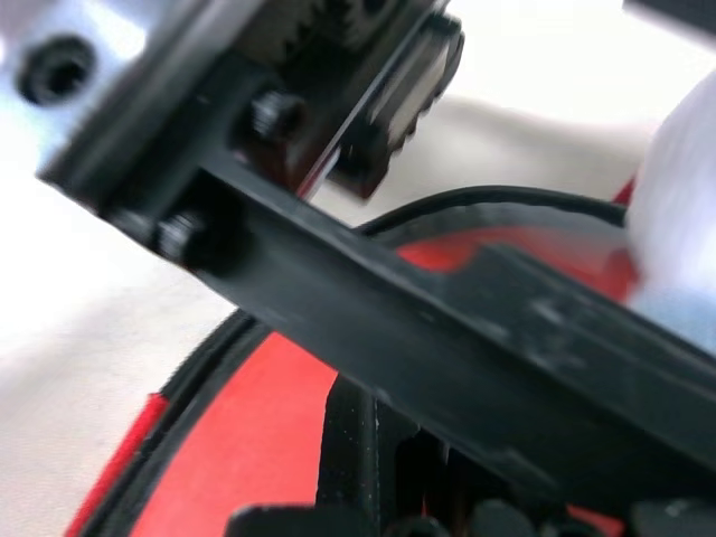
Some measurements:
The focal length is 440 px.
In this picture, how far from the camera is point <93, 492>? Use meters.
I'd say 0.100 meters.
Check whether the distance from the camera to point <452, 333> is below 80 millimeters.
yep
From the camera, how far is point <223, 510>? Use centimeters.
It's 9.1 centimeters away.
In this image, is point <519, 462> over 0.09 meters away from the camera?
nope
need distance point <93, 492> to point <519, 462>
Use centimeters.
Around 9.7 centimeters, point to point.
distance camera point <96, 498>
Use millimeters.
I'd say 98 millimeters.
